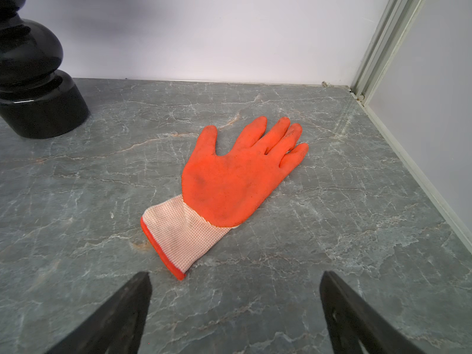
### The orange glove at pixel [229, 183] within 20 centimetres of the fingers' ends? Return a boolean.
true

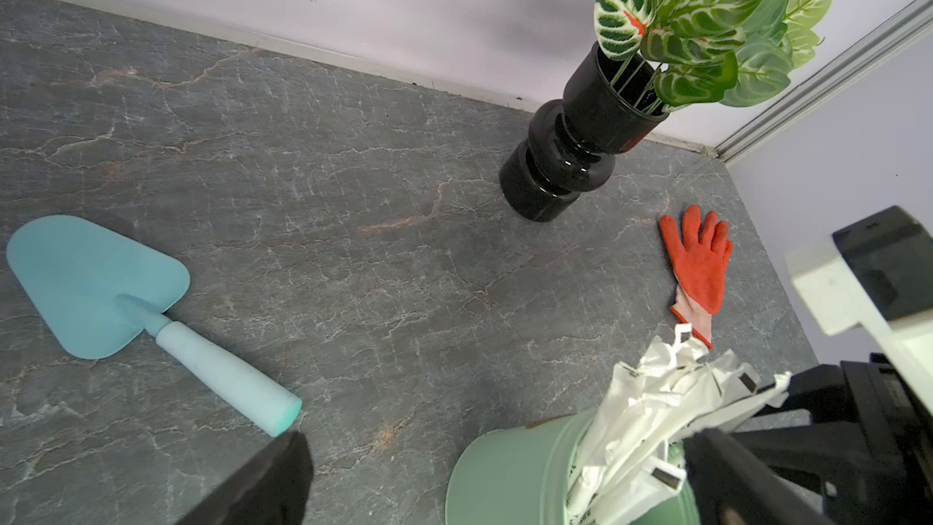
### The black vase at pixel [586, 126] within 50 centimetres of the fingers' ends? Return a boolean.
true

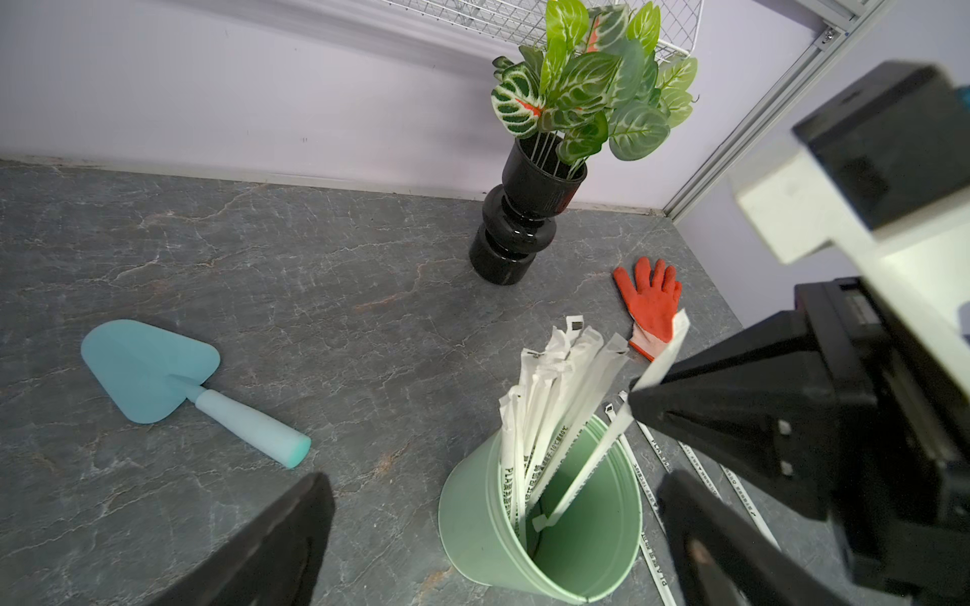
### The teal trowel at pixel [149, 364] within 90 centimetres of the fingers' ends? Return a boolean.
true

